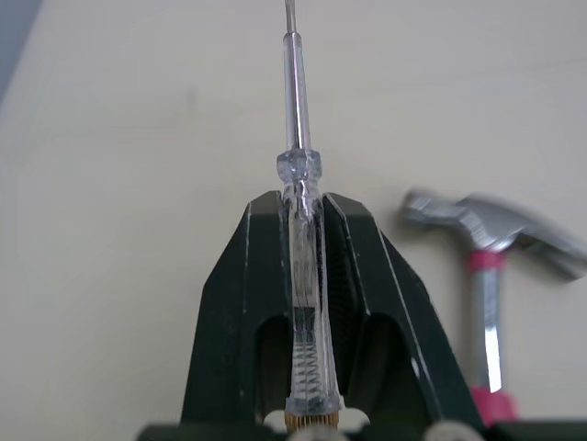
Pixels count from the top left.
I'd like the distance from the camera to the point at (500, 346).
about 131 millimeters
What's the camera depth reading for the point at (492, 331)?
about 134 millimeters
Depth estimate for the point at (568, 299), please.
about 139 millimeters
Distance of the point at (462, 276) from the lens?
about 150 millimeters
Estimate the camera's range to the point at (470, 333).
about 136 millimeters
